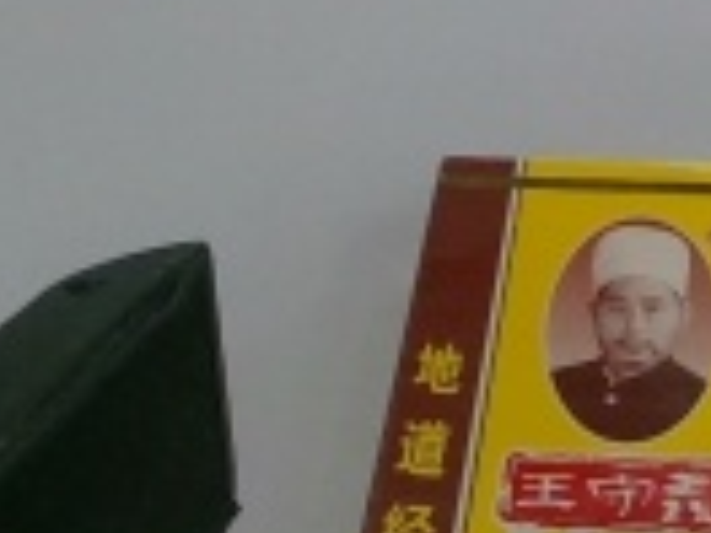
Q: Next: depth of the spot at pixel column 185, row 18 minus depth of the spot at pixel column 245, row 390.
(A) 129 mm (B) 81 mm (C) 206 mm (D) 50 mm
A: D
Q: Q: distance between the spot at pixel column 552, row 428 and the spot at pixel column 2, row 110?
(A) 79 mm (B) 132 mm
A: B
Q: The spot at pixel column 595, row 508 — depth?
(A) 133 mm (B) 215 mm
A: A
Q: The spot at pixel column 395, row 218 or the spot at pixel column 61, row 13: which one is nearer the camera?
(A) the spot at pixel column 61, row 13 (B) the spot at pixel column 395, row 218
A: B
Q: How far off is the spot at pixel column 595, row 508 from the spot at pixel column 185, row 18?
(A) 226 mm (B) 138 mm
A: B
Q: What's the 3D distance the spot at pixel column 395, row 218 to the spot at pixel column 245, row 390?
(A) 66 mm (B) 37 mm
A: B
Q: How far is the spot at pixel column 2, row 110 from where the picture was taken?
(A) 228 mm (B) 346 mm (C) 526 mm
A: A
